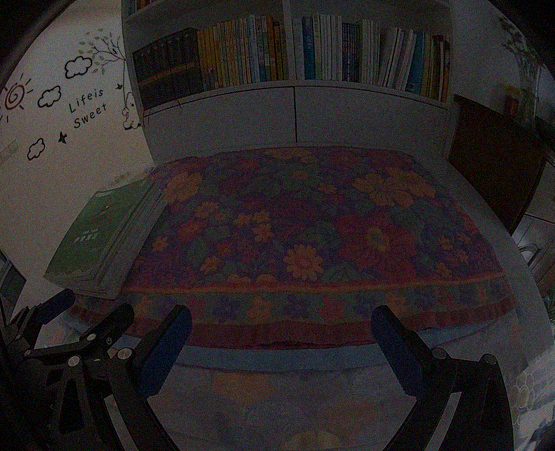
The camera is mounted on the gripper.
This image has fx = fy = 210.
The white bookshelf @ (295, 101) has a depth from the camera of 48.8 cm.
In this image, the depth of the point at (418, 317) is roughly 18.8 cm.
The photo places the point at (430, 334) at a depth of 17.2 cm.
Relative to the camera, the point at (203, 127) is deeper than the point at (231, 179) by 12.5 cm.
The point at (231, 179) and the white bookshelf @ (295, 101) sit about 30.2 cm from each other.
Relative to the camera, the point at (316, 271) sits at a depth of 24.5 cm.
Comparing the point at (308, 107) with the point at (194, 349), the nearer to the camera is the point at (194, 349).
